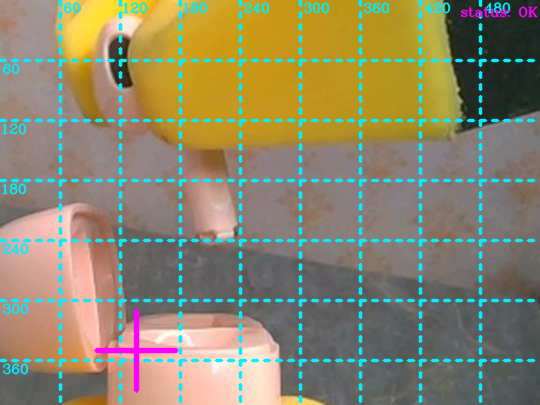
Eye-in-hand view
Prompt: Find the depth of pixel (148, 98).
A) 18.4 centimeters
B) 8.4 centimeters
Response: B)

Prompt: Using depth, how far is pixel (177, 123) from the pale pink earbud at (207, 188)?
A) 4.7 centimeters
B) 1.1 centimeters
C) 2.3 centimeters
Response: B)

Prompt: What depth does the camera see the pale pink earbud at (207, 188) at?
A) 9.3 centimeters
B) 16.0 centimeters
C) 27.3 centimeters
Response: A)

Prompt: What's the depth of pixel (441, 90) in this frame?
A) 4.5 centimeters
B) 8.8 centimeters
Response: B)

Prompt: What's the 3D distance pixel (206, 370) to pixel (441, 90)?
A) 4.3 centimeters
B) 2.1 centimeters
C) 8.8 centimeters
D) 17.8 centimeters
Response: A)

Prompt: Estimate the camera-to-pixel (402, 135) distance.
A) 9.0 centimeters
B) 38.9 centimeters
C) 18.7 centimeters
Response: A)

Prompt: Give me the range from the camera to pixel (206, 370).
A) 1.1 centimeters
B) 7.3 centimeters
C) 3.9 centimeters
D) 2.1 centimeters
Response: B)

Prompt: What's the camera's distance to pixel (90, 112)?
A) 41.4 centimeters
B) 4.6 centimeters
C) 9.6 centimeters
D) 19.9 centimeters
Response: C)

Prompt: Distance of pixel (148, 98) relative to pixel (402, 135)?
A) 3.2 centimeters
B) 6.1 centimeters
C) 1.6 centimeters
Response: A)

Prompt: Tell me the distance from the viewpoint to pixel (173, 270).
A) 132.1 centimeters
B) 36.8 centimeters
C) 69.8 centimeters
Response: C)

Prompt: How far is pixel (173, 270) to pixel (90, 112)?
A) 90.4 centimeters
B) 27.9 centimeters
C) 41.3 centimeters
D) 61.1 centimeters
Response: D)

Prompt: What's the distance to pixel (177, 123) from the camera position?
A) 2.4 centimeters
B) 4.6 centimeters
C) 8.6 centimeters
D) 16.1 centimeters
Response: C)

